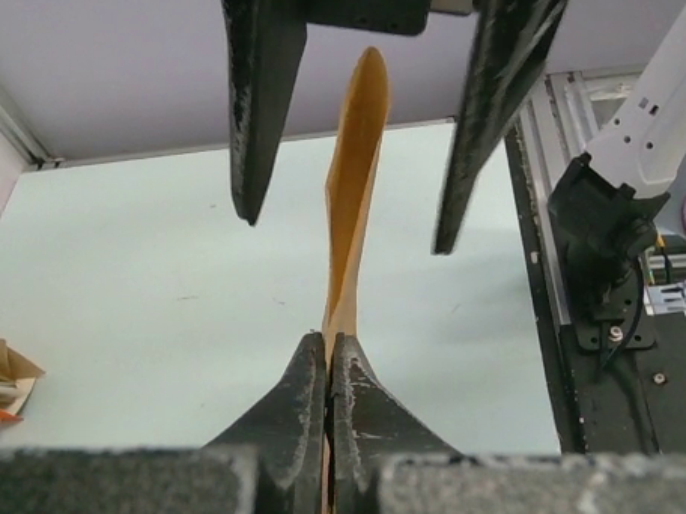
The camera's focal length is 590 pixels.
depth to the spot at 134,420: 24.0 inches
the spot at 640,442 distance from viewpoint: 20.0 inches
shallower of the spot at 23,208 and the spot at 674,57: the spot at 674,57
sensor-to-spot at 582,12 distance: 28.7 inches
